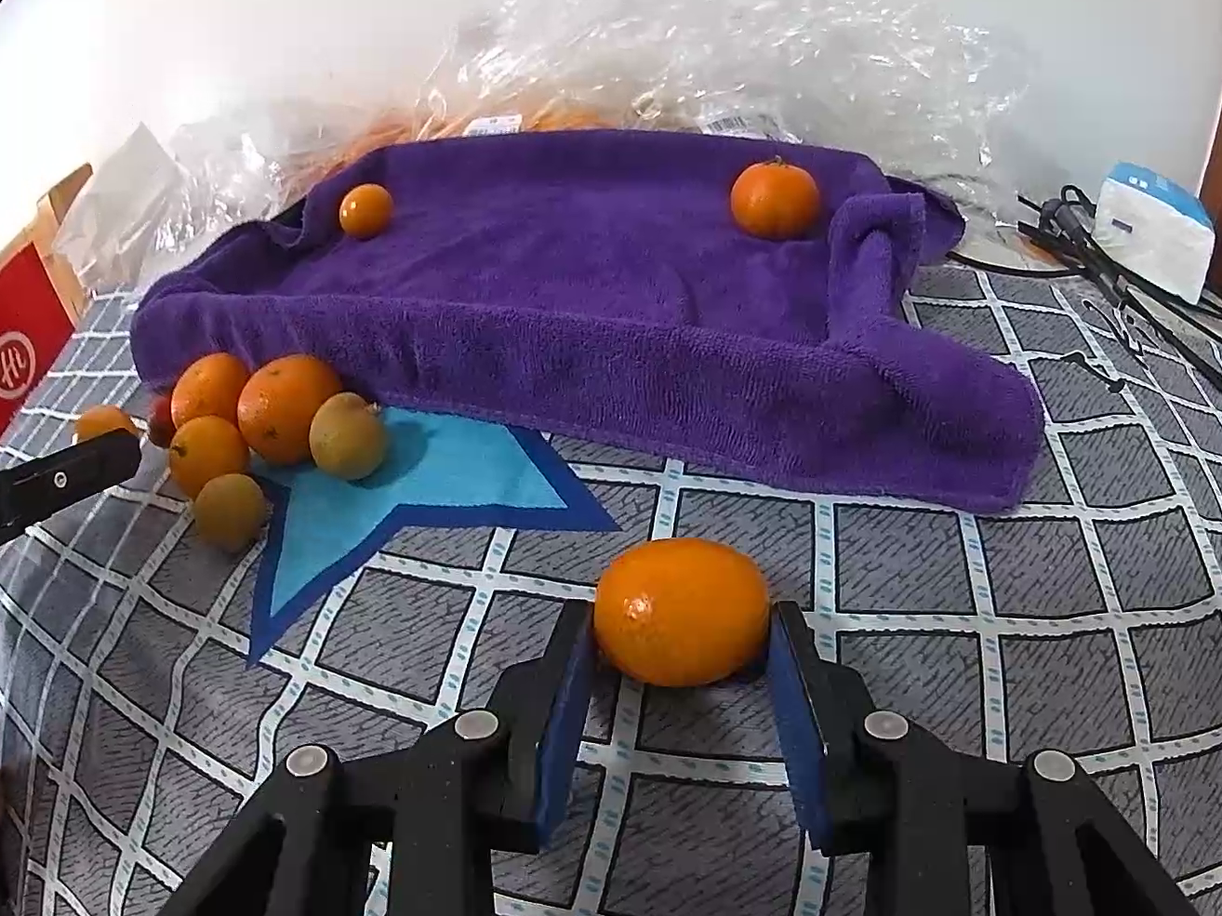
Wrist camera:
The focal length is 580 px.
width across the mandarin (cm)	3.4
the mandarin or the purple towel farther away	purple towel
